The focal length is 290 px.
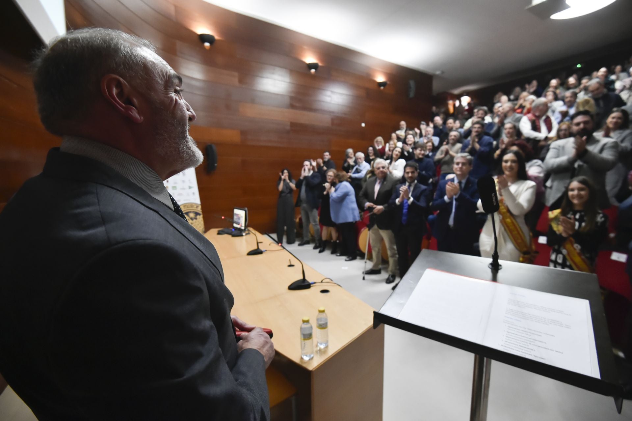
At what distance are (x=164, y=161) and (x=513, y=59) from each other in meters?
9.75

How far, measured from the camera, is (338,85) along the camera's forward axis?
6.92 metres

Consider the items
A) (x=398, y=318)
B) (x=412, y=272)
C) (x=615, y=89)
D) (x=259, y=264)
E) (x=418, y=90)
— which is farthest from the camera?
(x=418, y=90)

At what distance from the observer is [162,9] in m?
4.64

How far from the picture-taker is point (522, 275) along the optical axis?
3.40 feet

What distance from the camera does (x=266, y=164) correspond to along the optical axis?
19.9 feet

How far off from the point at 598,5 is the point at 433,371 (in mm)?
3575

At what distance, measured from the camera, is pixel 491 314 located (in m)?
0.87

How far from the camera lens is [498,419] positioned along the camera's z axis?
5.35ft

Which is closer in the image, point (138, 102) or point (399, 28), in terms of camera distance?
point (138, 102)

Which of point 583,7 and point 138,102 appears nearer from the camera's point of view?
point 138,102

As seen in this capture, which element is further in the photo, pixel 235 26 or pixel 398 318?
pixel 235 26

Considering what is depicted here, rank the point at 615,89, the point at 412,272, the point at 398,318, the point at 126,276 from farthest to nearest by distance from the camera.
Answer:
1. the point at 615,89
2. the point at 412,272
3. the point at 398,318
4. the point at 126,276

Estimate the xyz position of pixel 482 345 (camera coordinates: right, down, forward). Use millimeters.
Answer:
(445, 360, 770)

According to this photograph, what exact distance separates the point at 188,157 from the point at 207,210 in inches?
196

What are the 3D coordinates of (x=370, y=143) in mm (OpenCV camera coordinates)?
(1457, -1794, 7734)

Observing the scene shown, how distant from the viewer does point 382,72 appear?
7.70 metres

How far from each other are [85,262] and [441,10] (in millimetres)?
6792

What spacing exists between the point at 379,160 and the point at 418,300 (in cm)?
297

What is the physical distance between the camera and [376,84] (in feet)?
25.1

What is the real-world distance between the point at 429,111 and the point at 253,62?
19.1ft

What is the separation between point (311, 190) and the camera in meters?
5.24

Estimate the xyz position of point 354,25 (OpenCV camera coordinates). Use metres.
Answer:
(0.80, -3.83, 5.96)
